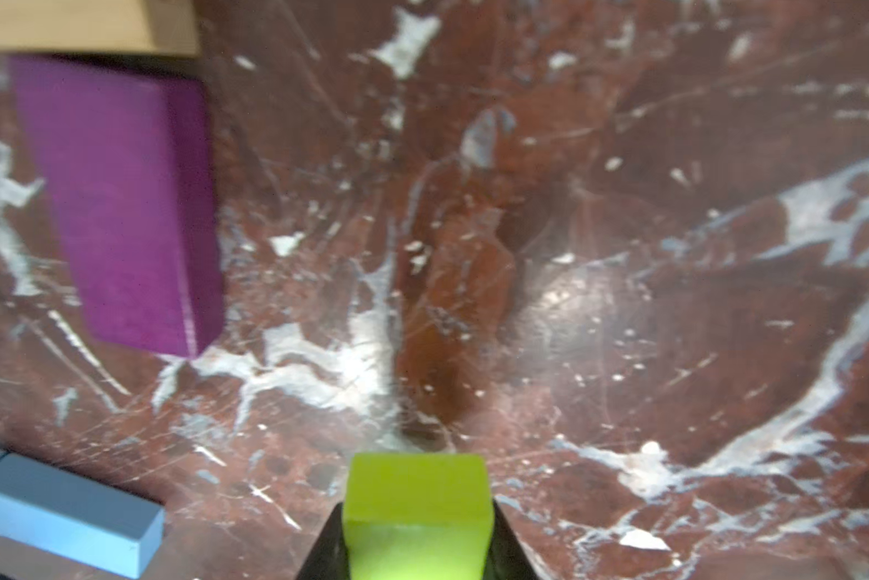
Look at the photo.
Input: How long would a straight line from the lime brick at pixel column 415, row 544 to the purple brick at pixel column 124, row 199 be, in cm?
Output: 8.9
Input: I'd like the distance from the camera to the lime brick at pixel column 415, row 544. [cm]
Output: 7.4
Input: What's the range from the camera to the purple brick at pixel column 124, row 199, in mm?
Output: 78
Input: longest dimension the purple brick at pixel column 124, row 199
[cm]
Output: 6.0
